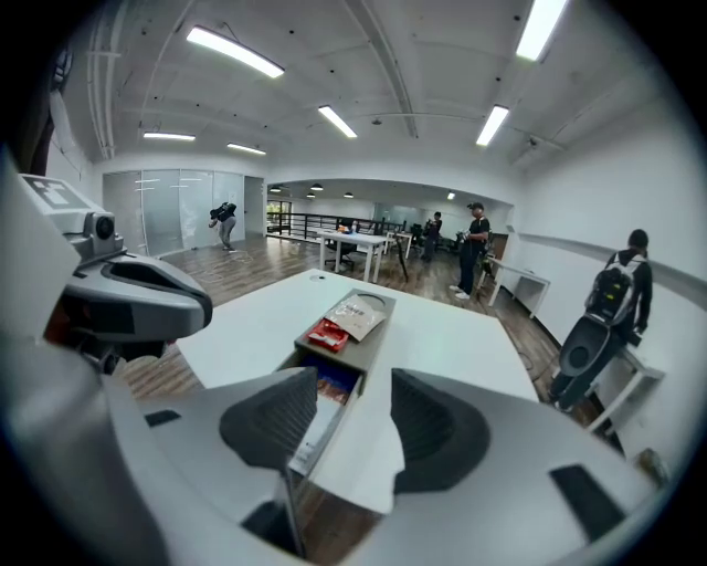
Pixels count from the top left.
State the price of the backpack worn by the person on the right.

Can't tell from the photo

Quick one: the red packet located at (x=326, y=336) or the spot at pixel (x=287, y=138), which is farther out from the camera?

The spot at pixel (x=287, y=138)

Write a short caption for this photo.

Robot gripper at a white table

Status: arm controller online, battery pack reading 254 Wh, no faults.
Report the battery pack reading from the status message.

254 Wh

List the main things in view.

Gripper, tables, packets, open drawer, people, backpack, ceiling lights

